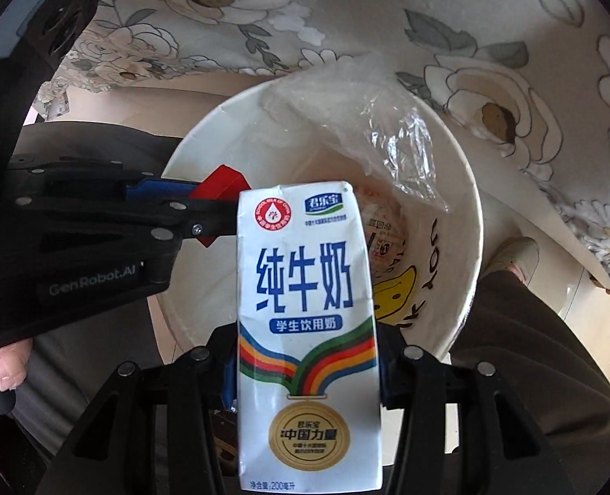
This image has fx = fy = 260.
Operator: Find the distance between the surface at (411,106) and the camera.
a: 26.8 cm
b: 16.9 cm
c: 10.7 cm
d: 6.7 cm
Robot: c: 10.7 cm
Operator: Distance of the surface at (335,67) from the lens?
a: 6.5 cm
b: 3.3 cm
c: 12.6 cm
d: 1.7 cm
Robot: c: 12.6 cm
Operator: does the surface at (190,358) exceed 10 cm in distance from the camera
a: Yes
b: No
Robot: b: No
Operator: What distance is the surface at (295,71) from the camera at?
a: 9.6 cm
b: 26.5 cm
c: 44.2 cm
d: 15.9 cm
Robot: d: 15.9 cm
